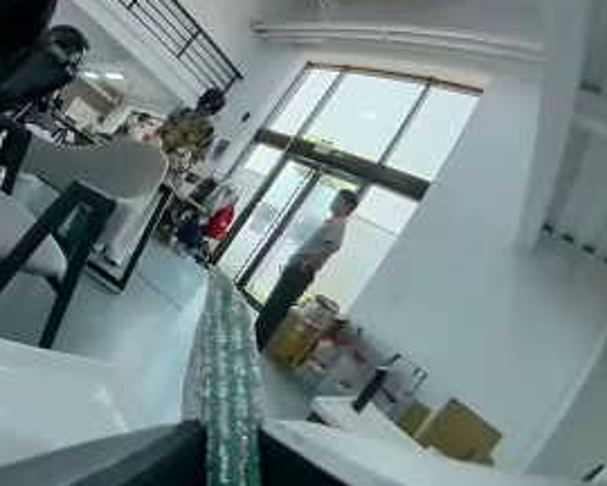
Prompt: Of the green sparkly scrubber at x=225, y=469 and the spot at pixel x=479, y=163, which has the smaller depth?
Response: the green sparkly scrubber at x=225, y=469

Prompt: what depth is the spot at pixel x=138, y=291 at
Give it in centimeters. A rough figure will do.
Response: about 214 cm

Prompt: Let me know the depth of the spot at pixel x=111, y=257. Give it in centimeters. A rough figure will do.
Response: about 212 cm

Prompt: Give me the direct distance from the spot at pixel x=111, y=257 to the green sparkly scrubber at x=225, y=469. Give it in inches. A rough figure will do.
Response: about 96 in

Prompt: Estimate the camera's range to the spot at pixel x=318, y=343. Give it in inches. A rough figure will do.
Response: about 126 in

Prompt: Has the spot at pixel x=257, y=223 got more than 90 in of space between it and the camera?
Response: yes

